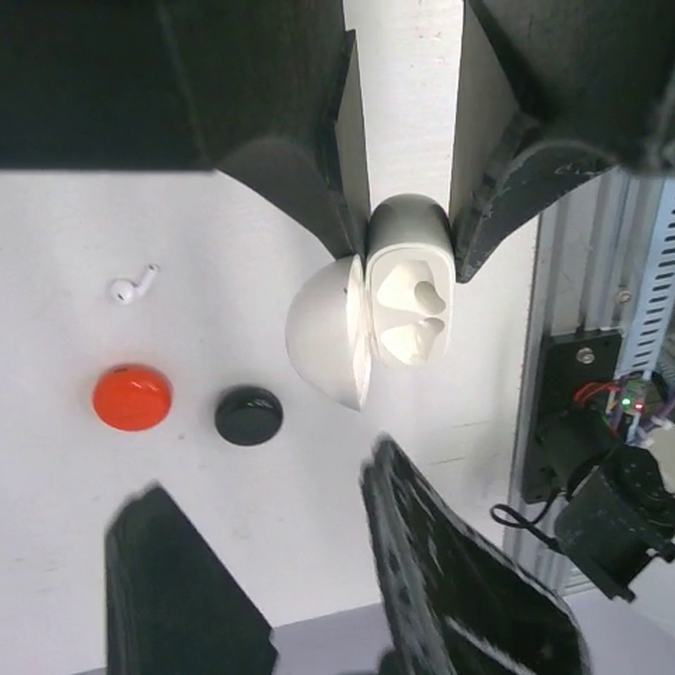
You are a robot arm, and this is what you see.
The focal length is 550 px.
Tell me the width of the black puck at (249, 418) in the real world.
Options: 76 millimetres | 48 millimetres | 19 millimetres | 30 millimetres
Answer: 48 millimetres
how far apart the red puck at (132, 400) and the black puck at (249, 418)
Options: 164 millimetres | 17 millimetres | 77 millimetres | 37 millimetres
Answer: 77 millimetres
